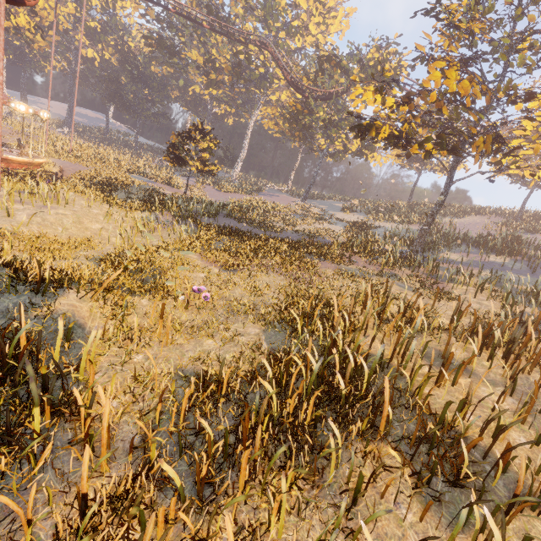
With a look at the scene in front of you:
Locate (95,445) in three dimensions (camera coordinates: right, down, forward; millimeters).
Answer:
(-2728, 2728, 4207)

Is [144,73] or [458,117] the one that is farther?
[144,73]

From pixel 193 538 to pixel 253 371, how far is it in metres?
3.15

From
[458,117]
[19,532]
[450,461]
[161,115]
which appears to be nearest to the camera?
[19,532]

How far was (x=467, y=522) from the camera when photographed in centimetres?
381

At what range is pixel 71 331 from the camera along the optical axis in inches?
247

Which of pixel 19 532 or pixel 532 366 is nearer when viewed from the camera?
pixel 19 532

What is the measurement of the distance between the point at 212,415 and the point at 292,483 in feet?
5.90

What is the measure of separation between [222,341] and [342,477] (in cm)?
424

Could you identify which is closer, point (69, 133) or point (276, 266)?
point (276, 266)

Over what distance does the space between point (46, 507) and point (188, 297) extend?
5.86 m

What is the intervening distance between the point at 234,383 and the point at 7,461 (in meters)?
3.62

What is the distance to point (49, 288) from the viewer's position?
7016 mm

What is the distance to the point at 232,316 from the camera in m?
8.79

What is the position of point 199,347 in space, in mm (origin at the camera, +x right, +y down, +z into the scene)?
(-1866, 1998, 7066)

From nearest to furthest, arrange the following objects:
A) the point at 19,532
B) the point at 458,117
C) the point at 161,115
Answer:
the point at 19,532 < the point at 458,117 < the point at 161,115

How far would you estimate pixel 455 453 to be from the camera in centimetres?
482

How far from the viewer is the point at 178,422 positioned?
4863 mm

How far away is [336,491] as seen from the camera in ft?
13.1

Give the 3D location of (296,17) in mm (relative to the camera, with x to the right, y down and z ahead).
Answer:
(4054, -39807, 42531)

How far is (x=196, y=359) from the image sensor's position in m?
6.34

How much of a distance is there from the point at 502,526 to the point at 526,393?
16.4 ft

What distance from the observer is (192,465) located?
4.17 metres
